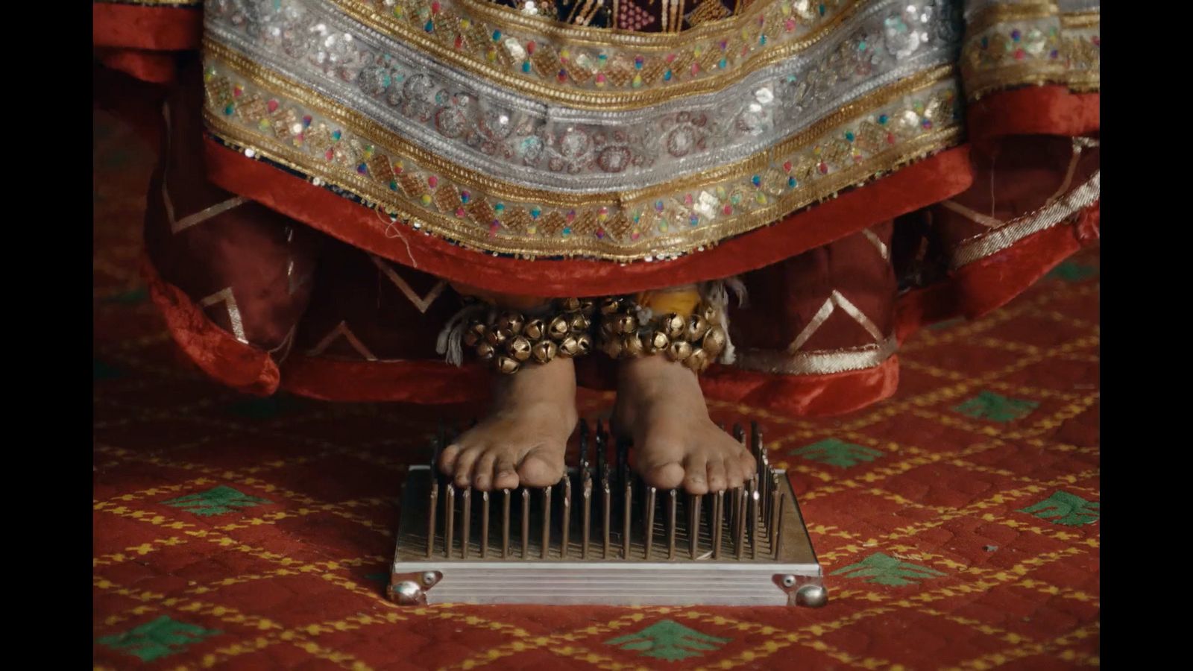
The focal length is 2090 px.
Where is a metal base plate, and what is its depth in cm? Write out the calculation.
Position in the image: (604, 542)
Opposite edges: (400, 539), (811, 546)
Size in the image = √((811 − 400)² + (546 − 539)²) = 411 px
Real size ≈ 28.5 cm
Distance from the camera = focal length × real size / size in the image = 2090 × 28.5 / 411 = 144.9 cm
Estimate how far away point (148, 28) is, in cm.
144.8
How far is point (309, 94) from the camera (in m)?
1.447
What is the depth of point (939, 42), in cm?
145.9
